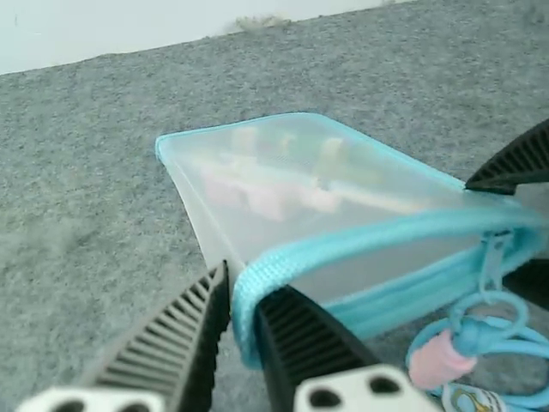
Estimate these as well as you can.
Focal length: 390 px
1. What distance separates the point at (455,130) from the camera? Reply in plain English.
29.0 centimetres from the camera.
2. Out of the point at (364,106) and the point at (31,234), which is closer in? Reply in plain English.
The point at (31,234) sits closer.
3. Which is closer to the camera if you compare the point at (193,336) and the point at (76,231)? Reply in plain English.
Going with the point at (193,336).
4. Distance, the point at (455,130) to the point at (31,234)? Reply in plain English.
About 30.7 centimetres.
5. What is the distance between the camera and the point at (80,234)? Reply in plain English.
Depth: 25.2 centimetres.
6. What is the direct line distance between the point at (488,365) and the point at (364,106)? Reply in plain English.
roughly 20.5 centimetres
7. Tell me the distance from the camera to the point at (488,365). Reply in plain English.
Its depth is about 18.4 centimetres.
